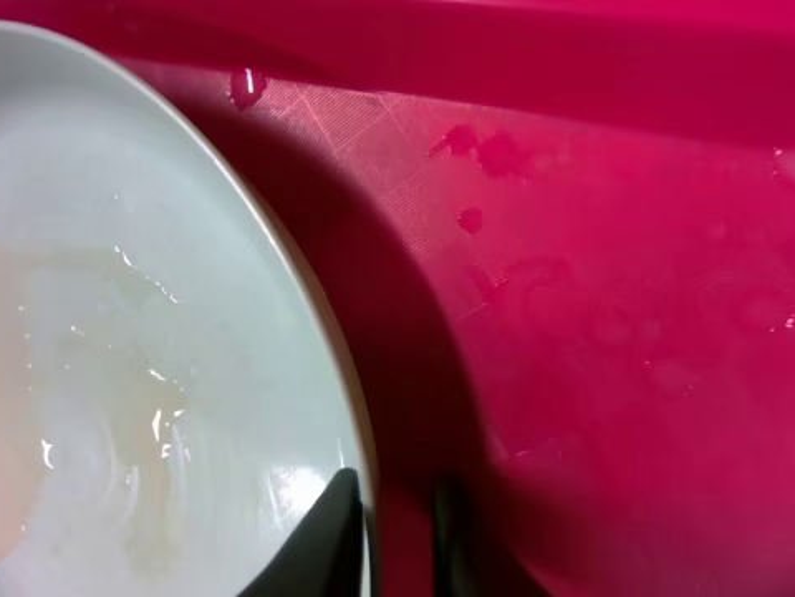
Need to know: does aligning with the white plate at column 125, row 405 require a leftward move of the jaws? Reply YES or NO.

YES

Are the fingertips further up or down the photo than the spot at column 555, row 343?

down

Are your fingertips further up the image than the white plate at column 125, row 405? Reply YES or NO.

NO

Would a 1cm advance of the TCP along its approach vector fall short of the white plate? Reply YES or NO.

YES

